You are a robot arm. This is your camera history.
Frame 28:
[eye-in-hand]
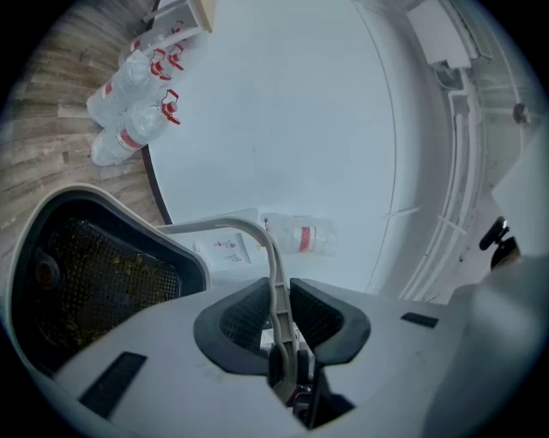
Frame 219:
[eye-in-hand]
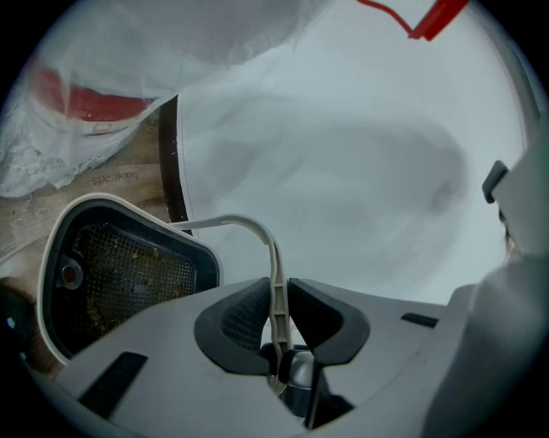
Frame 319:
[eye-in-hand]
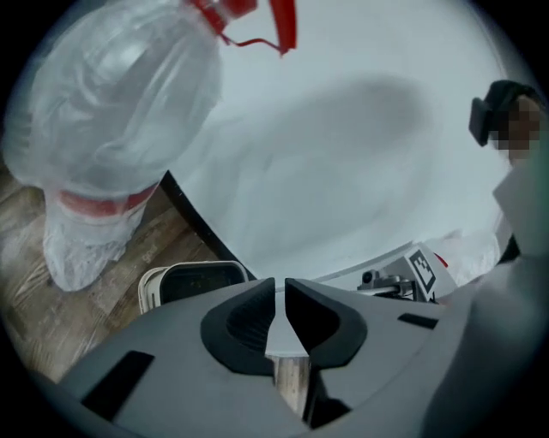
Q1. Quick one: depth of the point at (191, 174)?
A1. roughly 366 millimeters

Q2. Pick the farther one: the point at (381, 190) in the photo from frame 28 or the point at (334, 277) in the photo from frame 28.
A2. the point at (334, 277) in the photo from frame 28

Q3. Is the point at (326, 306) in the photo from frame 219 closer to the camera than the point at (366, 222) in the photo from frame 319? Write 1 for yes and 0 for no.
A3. 1

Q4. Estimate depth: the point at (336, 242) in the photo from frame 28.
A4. roughly 889 millimeters

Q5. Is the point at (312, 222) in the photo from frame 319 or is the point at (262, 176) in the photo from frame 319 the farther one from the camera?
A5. the point at (312, 222) in the photo from frame 319

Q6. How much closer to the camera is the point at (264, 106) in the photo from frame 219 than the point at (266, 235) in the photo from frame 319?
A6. 229 millimeters

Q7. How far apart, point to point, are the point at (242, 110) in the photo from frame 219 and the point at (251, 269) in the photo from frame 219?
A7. roughly 420 millimeters

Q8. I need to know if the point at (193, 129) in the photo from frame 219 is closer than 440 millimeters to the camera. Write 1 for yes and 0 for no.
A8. 1

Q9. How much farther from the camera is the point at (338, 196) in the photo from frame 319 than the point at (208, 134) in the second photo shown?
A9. 126 millimeters

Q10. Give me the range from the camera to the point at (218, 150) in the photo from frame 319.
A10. roughly 334 millimeters

